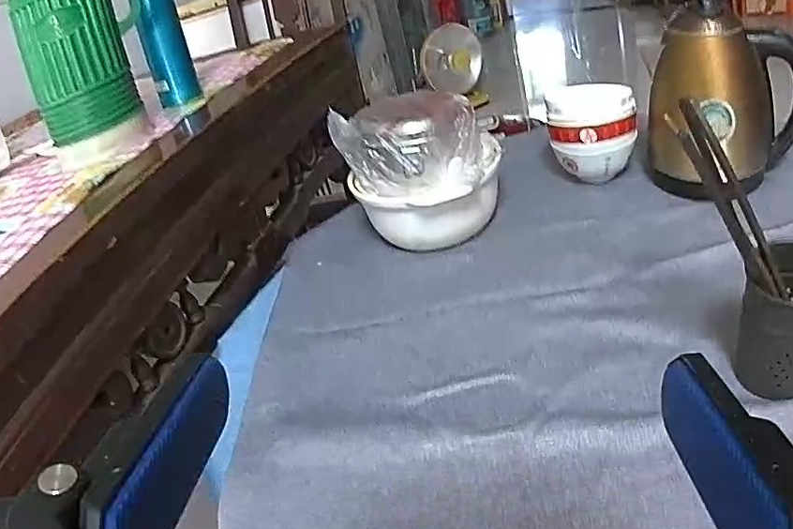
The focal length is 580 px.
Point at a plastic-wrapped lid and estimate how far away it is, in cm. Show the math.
Pixel: (424, 177)
Edge pixels: (335, 144), (482, 142)
Apparent span = sqrt((482 - 335)**2 + (144 - 142)**2) = 147 px
Actual span ~ 16.3 cm
Distance from the camera = focal length * actual span / apparent span = 580 * 16.3 / 147 = 64.3 cm
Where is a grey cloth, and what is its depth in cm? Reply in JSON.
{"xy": [489, 402], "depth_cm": 44.5}
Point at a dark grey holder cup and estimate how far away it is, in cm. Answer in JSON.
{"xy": [789, 323], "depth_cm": 33.4}
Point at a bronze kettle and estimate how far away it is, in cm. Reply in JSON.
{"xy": [719, 102], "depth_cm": 58.1}
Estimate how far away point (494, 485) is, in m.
0.373
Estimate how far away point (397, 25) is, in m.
2.954
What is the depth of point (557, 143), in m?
0.703
